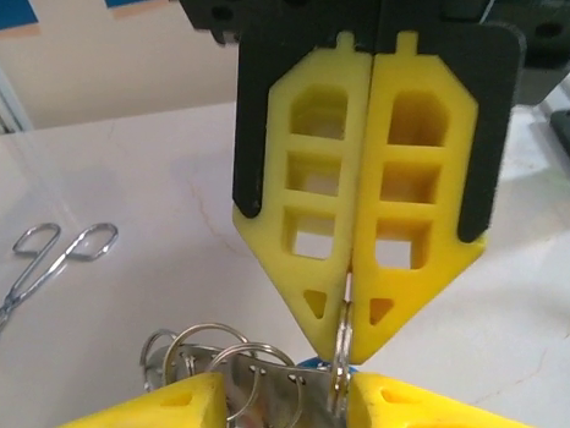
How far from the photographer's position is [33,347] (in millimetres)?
346

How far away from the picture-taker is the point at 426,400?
7.8 cm

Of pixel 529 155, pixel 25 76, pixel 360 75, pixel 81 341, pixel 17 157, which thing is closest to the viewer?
pixel 360 75

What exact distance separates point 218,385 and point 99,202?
44.7 cm

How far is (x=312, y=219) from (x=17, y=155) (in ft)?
2.15

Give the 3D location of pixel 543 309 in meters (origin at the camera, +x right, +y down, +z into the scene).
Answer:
(0.155, 0.058, 0.287)

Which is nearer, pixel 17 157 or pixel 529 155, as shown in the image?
pixel 529 155

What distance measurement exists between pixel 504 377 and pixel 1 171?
1.992 ft

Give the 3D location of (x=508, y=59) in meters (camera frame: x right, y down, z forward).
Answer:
(0.039, -0.027, 0.085)

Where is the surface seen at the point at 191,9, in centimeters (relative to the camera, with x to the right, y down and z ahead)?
(-2.2, -4.8, 11.3)

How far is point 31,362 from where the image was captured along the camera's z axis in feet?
1.10

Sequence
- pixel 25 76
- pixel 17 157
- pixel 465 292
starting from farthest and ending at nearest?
pixel 25 76 → pixel 17 157 → pixel 465 292

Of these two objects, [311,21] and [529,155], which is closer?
[311,21]

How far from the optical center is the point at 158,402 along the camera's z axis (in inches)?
3.09

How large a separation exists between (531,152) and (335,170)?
382 mm

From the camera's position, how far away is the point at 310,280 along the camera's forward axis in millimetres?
97

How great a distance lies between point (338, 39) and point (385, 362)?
0.753 ft

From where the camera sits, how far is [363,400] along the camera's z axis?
0.08 meters

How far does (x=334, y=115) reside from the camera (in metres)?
0.10

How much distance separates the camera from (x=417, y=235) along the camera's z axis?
0.318ft

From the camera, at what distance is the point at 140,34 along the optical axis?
672 millimetres

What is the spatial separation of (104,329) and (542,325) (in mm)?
290

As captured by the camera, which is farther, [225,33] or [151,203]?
[151,203]
